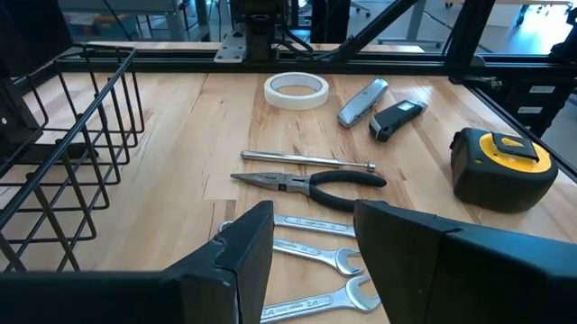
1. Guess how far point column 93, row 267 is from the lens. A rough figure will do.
I'd estimate 0.22 metres.
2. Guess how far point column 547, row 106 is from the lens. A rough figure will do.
I'd estimate 0.55 metres.
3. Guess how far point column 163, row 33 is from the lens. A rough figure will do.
I'd estimate 2.09 metres.
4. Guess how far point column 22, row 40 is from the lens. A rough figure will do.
I'd estimate 0.19 metres.
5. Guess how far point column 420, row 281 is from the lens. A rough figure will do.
I'd estimate 0.07 metres.
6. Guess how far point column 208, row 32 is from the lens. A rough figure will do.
I'd estimate 2.29 metres.
